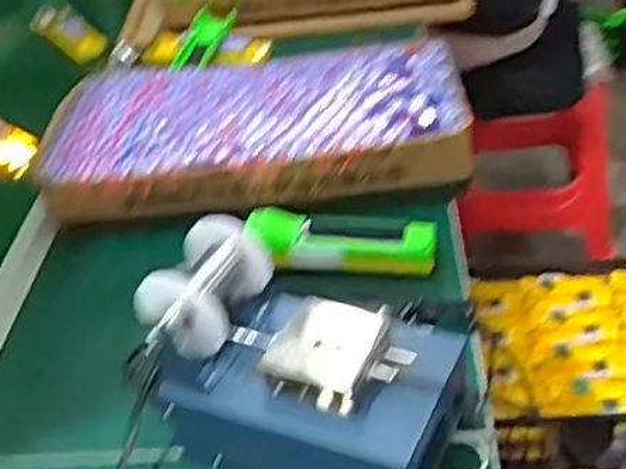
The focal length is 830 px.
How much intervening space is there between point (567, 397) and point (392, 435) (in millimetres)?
985

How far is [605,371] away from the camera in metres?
1.43

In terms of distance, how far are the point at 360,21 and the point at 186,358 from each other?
0.78 metres

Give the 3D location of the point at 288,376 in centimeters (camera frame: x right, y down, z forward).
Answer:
(-1.6, 9.0, 52.4)

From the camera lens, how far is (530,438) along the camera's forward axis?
135.6 centimetres

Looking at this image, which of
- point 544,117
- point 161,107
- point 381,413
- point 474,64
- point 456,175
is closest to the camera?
point 381,413

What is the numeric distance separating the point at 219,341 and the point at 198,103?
1.342ft

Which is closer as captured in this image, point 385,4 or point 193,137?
point 193,137

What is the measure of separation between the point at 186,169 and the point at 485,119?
1260mm

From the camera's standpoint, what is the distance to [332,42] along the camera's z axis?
1228 millimetres

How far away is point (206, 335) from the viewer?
0.55m

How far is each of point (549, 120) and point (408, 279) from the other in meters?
1.33

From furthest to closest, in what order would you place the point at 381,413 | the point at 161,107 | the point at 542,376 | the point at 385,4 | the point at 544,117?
the point at 544,117 > the point at 542,376 > the point at 385,4 > the point at 161,107 > the point at 381,413

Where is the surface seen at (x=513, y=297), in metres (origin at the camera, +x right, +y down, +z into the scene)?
(0.394, 0.124, 1.602)

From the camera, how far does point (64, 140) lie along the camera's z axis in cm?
85.3

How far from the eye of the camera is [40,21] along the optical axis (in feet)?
4.39

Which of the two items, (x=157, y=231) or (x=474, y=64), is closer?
(x=157, y=231)

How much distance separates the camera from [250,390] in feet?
1.76

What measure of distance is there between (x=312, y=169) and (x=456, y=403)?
0.29 m

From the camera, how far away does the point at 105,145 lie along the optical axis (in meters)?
0.82

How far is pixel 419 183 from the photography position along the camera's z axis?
0.80 metres

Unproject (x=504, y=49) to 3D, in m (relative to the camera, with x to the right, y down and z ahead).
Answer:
(0.373, -0.360, 1.599)

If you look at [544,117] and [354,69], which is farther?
[544,117]
